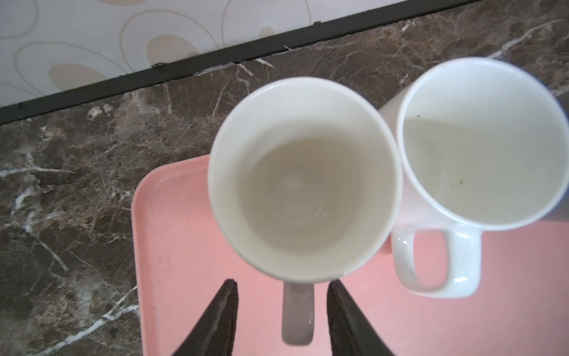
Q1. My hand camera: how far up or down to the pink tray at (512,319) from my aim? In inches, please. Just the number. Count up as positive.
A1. -3

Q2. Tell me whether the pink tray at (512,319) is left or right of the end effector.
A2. right

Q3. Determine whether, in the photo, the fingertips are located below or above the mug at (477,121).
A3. below

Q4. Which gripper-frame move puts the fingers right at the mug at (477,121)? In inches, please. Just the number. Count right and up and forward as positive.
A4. 5, 2, 2

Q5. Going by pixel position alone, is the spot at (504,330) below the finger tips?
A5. yes

